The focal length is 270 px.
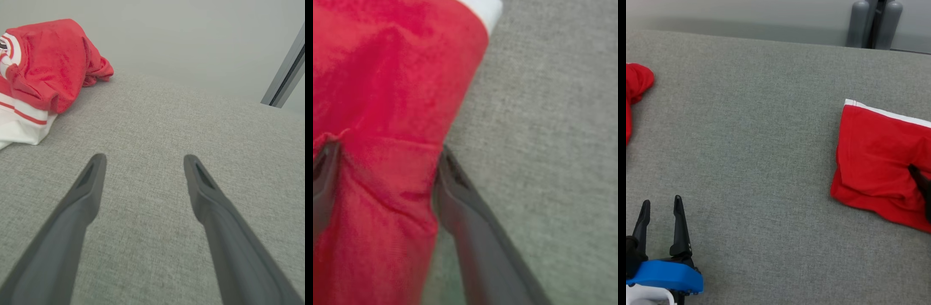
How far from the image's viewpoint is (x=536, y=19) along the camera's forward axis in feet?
0.389

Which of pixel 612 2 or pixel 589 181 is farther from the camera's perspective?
pixel 612 2

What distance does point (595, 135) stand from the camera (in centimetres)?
10.9

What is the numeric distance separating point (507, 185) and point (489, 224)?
2.6 cm

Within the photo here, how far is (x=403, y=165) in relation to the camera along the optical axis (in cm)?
8.7

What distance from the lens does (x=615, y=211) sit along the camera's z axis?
10.4cm

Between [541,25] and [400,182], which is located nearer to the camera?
[400,182]

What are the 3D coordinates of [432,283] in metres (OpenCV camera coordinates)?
(-0.010, 0.041, 0.088)

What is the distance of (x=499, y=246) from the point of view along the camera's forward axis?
0.071 metres

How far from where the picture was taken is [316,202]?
0.070 meters

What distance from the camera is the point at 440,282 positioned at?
0.088m

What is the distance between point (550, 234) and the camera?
0.321 ft

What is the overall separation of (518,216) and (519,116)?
35mm

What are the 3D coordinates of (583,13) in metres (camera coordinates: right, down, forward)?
(0.048, -0.058, 0.124)

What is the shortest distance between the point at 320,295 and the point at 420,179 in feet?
0.158

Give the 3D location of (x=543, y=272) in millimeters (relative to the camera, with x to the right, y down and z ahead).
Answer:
(23, 37, 95)

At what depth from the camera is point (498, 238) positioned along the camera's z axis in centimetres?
7.3

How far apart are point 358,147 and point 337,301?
4.9cm

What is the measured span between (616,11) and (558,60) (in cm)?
3.7

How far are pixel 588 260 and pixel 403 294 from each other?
5.9 centimetres
